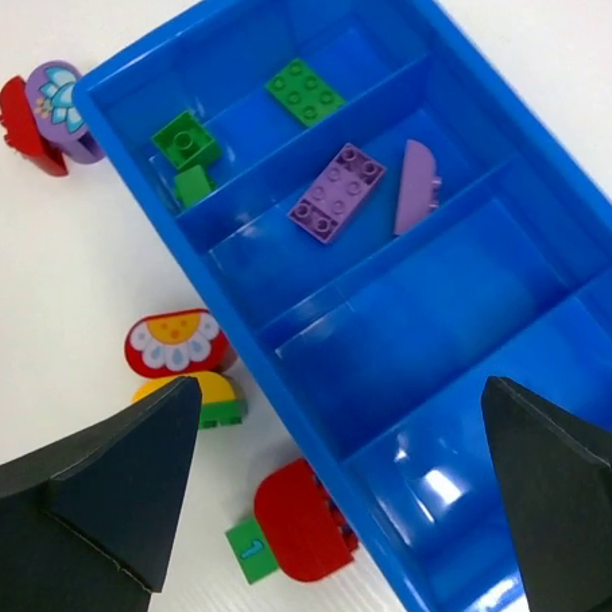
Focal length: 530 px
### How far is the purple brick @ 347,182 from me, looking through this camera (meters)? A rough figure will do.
About 0.34 meters from the camera.

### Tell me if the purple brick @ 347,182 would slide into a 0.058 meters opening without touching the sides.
yes

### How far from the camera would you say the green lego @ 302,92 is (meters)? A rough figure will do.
Around 0.36 meters.

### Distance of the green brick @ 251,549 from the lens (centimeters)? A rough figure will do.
Its depth is about 29 centimeters.

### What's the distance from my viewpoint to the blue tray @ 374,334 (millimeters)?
That's 341 millimeters.

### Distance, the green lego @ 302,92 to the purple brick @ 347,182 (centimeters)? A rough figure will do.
The distance is about 8 centimeters.

